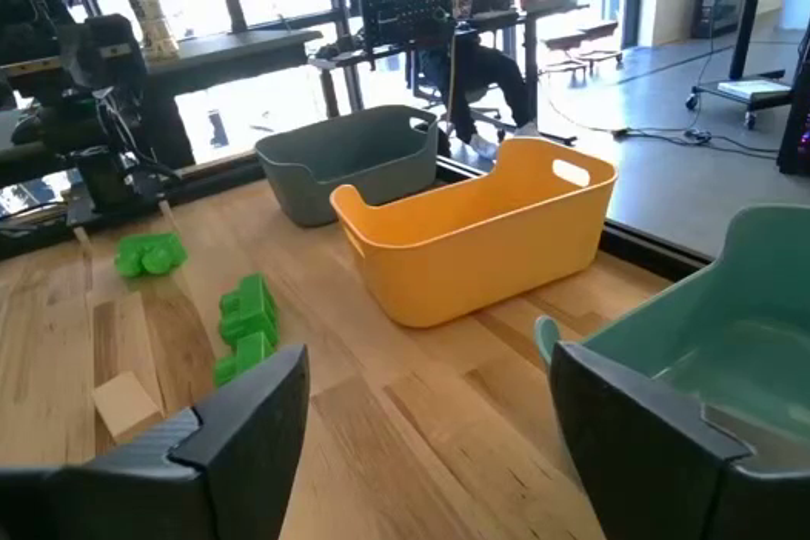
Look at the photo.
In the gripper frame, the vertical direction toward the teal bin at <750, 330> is down.
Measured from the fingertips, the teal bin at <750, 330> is 0.30 metres away.
